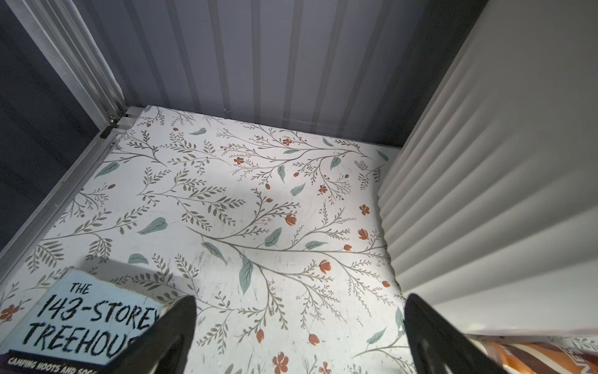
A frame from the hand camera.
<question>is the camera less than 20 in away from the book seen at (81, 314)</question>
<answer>yes</answer>
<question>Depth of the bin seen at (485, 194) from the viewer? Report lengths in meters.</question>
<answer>0.144 m</answer>
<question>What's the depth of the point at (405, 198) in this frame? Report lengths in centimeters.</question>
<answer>23.9 cm</answer>
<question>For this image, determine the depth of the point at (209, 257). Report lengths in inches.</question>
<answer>10.0 in</answer>
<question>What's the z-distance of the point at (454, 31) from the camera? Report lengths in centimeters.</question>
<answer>29.2 cm</answer>
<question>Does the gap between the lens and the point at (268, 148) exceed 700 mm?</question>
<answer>no</answer>
